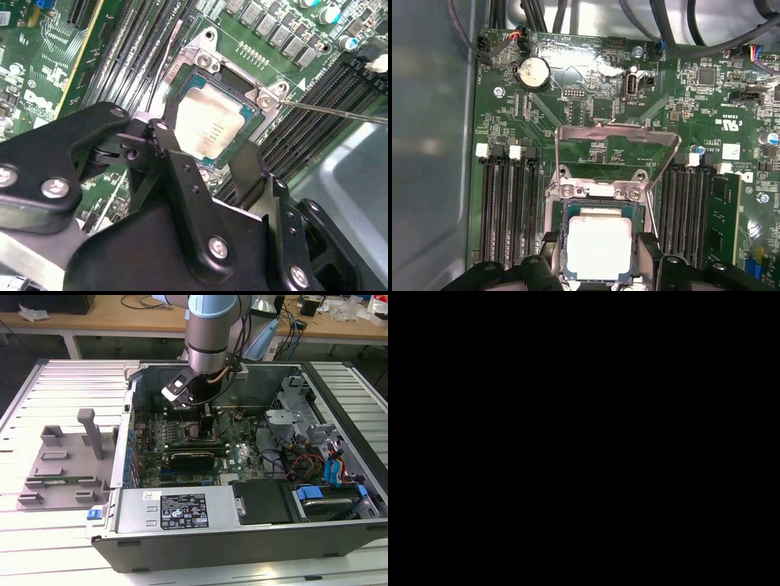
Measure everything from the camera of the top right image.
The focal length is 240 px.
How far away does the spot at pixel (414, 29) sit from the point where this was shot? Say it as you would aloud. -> ten centimetres
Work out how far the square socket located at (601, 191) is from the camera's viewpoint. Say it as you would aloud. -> seventeen centimetres
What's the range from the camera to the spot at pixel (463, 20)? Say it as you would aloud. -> fifteen centimetres
